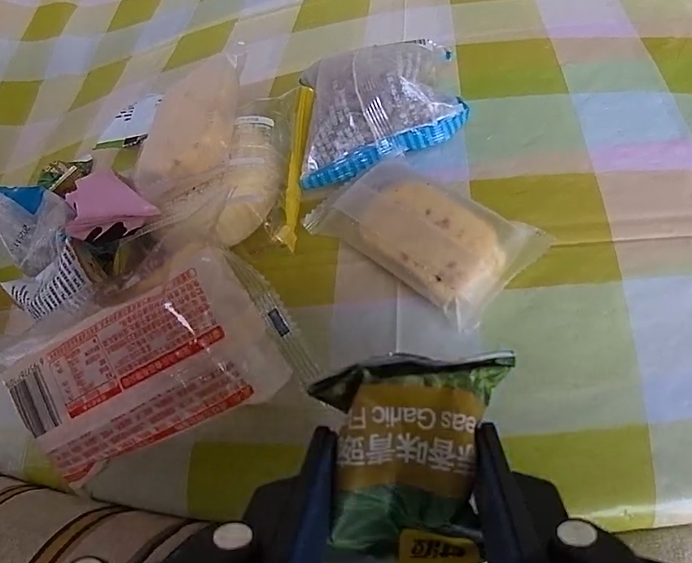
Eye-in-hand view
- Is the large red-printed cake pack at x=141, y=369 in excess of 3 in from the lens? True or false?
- true
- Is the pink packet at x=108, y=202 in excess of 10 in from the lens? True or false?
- false
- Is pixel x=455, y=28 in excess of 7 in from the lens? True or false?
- true
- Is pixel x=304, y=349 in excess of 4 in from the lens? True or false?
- true
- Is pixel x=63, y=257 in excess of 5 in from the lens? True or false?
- true
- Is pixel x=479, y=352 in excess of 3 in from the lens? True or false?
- true
